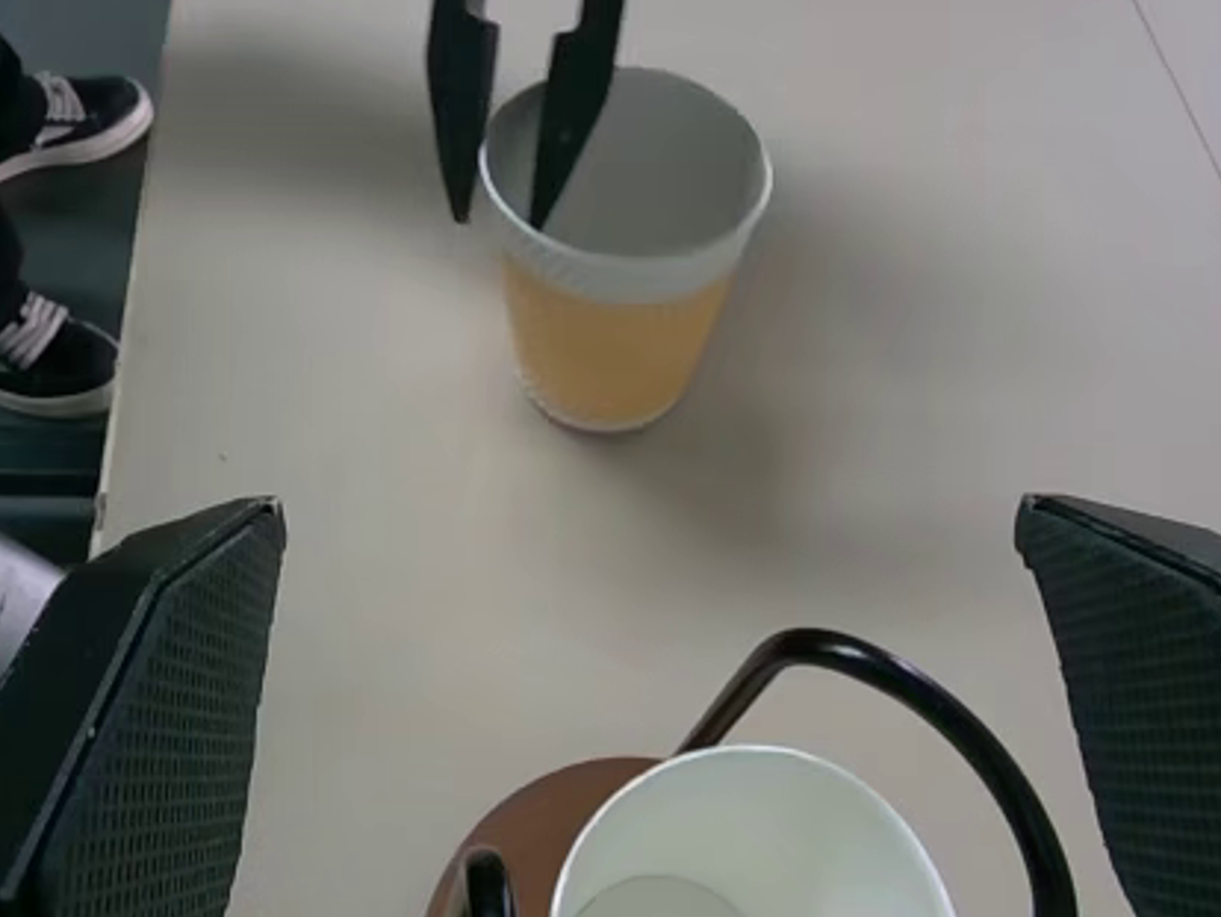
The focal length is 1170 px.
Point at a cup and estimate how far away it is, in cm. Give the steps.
Pixel: (617, 287)
Opposite edges: (506, 271), (753, 226)
Size in pixels = √((753 − 506)² + (271 − 226)²) = 251 px
Actual size ≈ 6.3 cm
Distance from the camera = focal length × actual size ÷ size in pixels = 1170 × 6.3 ÷ 251 = 29.4 cm
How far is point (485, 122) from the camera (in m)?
0.29
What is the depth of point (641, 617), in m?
0.33
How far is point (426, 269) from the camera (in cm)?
38.3
